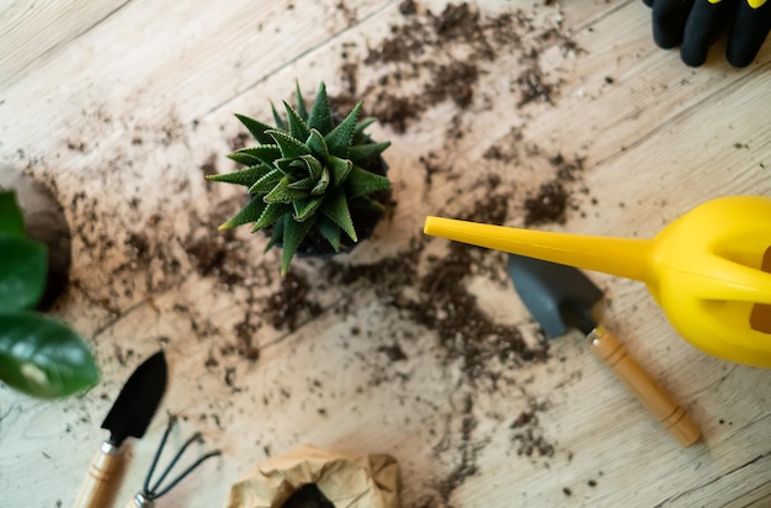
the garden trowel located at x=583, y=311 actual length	19.3cm
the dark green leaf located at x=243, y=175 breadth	1.1cm
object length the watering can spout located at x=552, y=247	15.1cm
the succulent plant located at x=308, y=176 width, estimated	11.2cm
